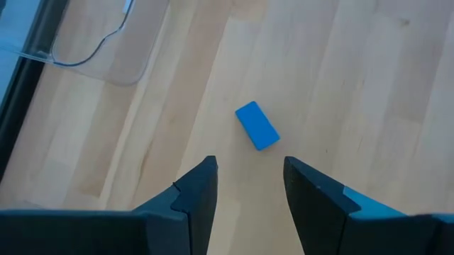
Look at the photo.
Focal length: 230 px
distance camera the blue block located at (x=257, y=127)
0.298 m.
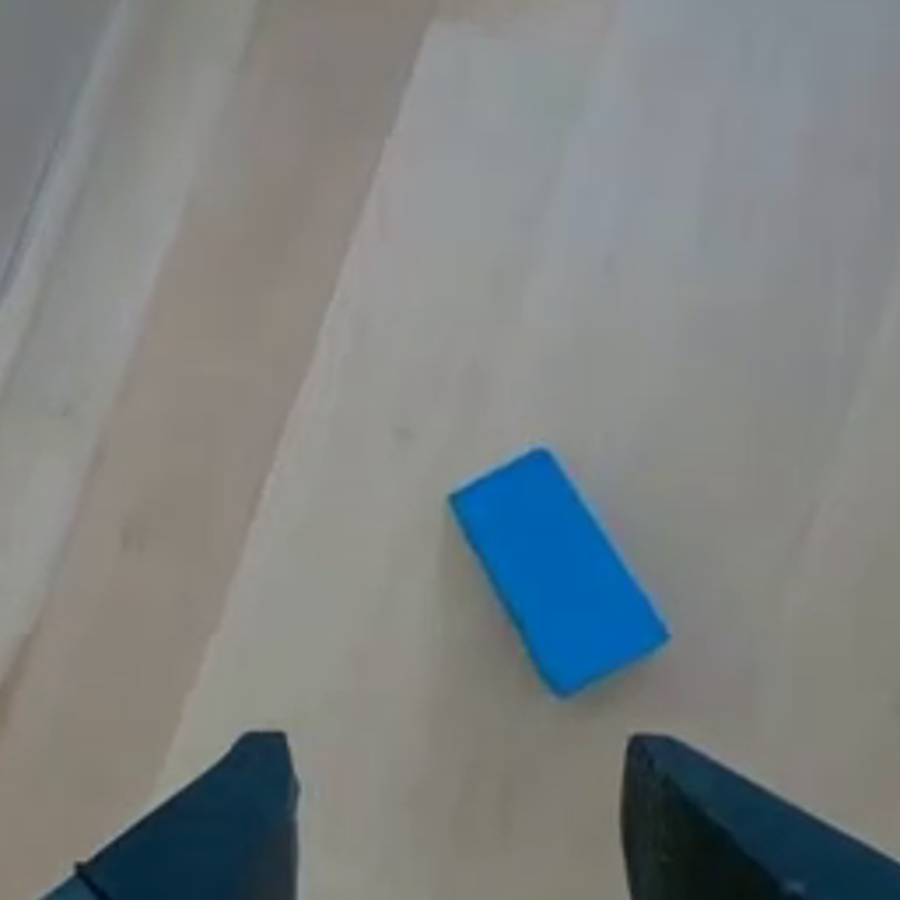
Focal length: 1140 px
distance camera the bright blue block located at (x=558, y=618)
0.292 m.
